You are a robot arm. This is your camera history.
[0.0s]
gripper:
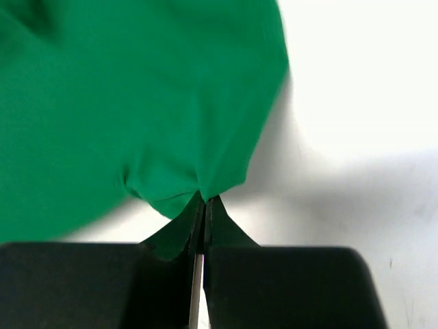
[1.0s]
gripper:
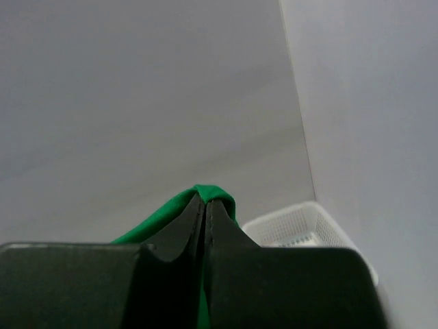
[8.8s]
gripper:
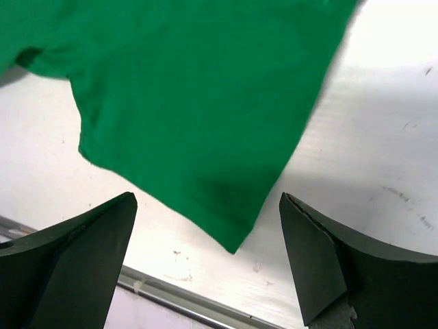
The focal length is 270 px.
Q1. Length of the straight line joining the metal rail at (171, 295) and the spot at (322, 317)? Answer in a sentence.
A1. Measured point to point, the metal rail at (171, 295) and the spot at (322, 317) are 22.1 centimeters apart.

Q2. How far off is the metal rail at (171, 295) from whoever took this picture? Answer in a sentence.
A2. The estimated depth of the metal rail at (171, 295) from the camera is 27.7 centimeters.

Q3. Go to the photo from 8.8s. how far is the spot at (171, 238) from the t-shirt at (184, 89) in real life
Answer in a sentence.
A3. The direct distance between the t-shirt at (184, 89) and the spot at (171, 238) works out to 13.5 centimeters.

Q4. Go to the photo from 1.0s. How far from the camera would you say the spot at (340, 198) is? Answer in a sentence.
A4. In camera coordinates, the spot at (340, 198) has a depth of 68.2 centimeters.

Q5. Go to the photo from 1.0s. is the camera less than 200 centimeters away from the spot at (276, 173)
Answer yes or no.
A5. yes

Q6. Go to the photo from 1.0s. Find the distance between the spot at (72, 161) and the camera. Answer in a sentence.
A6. As far as I can tell, the spot at (72, 161) is 72.7 centimeters from the camera.

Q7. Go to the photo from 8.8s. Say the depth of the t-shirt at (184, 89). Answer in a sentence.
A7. The z-distance from the camera to the t-shirt at (184, 89) is 18.6 centimeters.

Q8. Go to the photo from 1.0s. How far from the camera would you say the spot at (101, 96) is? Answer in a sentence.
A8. In camera coordinates, the spot at (101, 96) has a depth of 66.4 centimeters.

